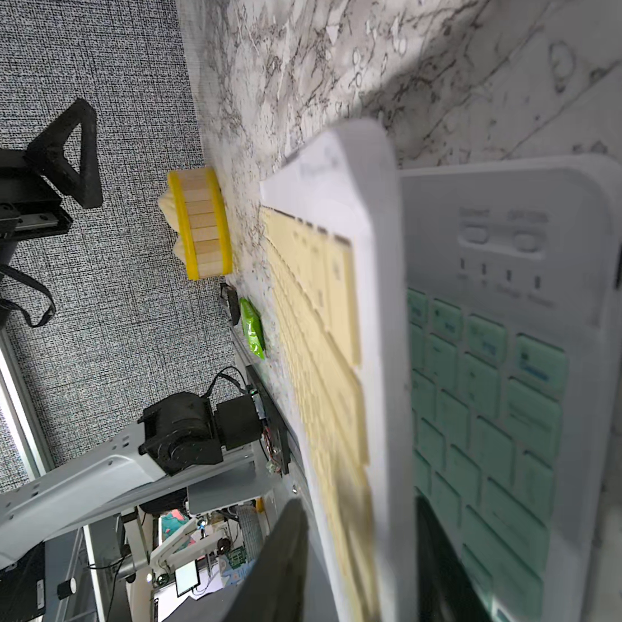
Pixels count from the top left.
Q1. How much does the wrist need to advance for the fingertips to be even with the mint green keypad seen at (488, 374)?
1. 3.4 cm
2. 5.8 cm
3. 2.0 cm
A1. 1. 3.4 cm

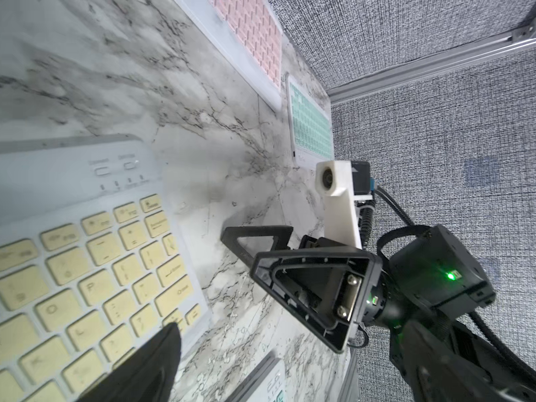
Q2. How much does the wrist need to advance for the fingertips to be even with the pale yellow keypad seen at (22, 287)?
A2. 1.4 cm

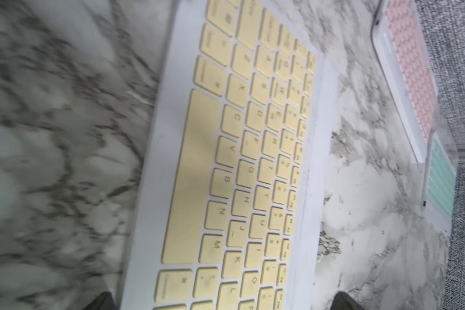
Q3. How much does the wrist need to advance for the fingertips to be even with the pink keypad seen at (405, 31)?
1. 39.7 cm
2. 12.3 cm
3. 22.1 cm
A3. 3. 22.1 cm

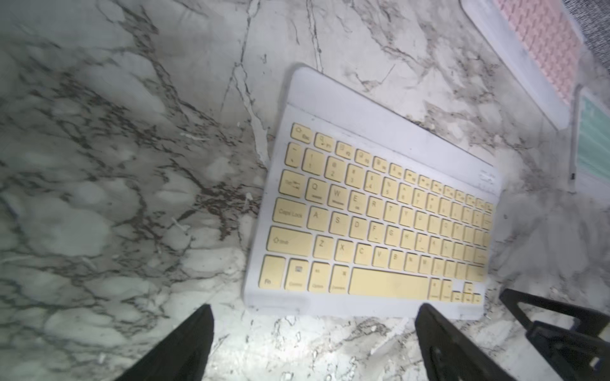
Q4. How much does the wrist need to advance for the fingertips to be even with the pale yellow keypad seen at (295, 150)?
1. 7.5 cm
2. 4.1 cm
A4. 1. 7.5 cm

